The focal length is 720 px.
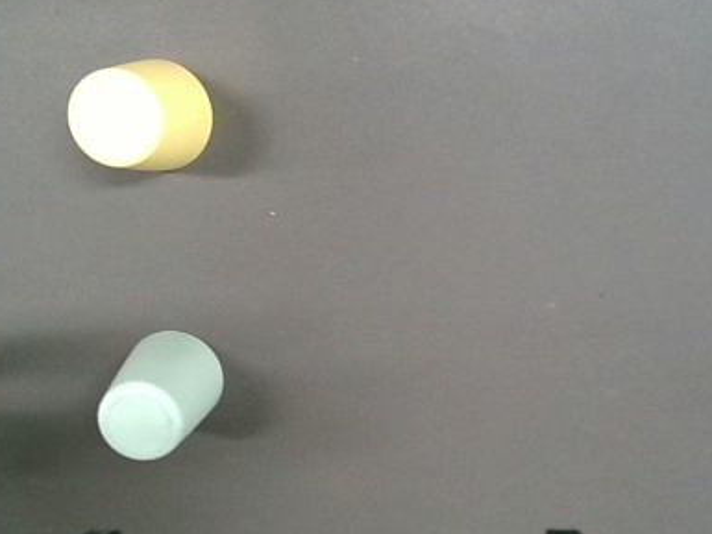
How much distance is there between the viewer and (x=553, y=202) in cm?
51.5

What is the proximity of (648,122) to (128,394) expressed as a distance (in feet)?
1.312

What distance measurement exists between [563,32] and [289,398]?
0.330 m

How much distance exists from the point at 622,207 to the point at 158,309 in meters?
0.349

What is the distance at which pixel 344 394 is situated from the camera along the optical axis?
55.0 cm

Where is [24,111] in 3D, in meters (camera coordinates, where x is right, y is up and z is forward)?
(-0.231, 0.108, 0.507)

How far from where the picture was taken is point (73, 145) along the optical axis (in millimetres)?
511

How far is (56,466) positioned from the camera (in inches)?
22.36

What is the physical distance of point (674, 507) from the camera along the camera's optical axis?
0.568 meters

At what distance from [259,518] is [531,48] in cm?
41.4

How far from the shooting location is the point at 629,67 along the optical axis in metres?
0.494

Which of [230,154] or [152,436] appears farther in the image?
[230,154]

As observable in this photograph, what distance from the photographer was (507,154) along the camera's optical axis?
0.508m

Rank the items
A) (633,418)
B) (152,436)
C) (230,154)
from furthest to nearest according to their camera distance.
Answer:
(633,418) → (230,154) → (152,436)

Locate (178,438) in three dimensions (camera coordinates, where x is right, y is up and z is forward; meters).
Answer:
(-0.119, -0.115, 0.475)

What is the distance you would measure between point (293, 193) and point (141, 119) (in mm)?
127

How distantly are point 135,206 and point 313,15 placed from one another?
0.183m

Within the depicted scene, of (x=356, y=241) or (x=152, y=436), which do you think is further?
(x=356, y=241)

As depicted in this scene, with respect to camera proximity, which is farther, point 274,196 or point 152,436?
point 274,196

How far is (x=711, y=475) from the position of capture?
56.1 centimetres

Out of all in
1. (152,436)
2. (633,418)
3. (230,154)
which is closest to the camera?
(152,436)

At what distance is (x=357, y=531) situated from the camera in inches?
22.71

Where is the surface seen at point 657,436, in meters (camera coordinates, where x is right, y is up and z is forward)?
(0.238, -0.135, 0.554)
